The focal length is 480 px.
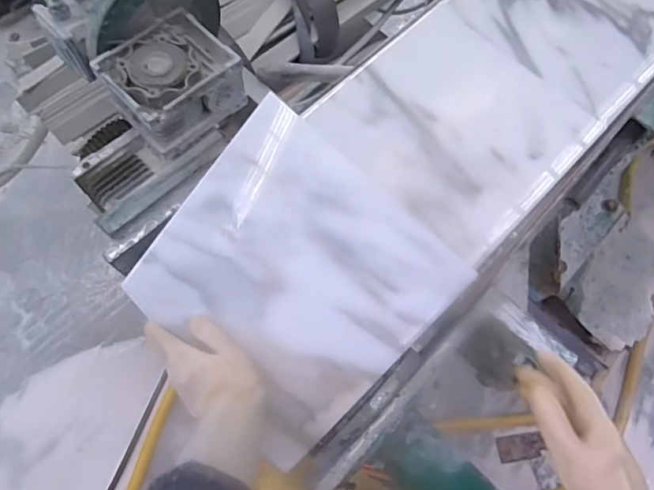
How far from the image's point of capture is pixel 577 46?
26.94 inches

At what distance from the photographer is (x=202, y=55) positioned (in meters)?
0.61

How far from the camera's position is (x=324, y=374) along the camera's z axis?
0.51 meters

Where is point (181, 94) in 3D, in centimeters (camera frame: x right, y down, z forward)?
(-17.4, -18.1, 57.4)

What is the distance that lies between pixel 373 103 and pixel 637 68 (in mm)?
377

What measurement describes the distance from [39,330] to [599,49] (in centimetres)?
140.3

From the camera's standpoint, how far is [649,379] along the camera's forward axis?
1282 mm

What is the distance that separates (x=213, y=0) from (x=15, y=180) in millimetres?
1007

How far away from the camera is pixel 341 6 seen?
3.009 ft

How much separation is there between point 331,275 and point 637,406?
1175 millimetres

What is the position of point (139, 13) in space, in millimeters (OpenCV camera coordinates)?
(-236, -290, 600)

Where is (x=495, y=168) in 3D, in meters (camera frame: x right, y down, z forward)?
(0.215, -0.098, 0.613)

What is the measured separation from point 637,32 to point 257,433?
2.469ft

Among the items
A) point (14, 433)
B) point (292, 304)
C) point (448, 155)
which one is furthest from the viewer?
point (14, 433)

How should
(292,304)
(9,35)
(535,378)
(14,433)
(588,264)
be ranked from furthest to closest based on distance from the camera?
(9,35) → (14,433) → (588,264) → (292,304) → (535,378)

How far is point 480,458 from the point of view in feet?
3.82

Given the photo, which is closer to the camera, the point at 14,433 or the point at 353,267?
the point at 353,267

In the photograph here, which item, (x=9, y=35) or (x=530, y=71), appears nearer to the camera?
(x=530, y=71)

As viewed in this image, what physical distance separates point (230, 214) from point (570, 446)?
408 mm

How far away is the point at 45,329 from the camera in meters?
1.29

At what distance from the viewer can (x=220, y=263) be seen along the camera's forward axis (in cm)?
55.1

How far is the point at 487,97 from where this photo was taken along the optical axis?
0.65 metres

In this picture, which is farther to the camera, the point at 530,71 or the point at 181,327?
the point at 530,71
